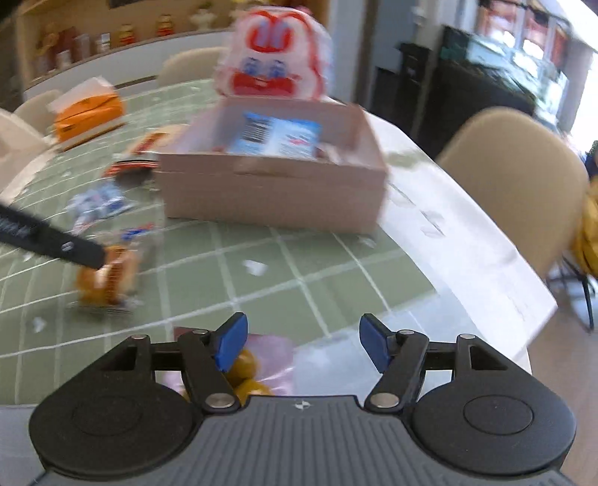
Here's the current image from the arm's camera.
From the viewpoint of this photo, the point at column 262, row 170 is 21 cm away.
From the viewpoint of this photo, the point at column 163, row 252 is 21 cm away.
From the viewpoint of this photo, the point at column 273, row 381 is 15 cm away.
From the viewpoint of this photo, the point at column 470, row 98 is 154 cm away.
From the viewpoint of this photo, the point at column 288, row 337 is 17 cm away.
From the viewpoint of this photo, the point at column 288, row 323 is 18 cm away.
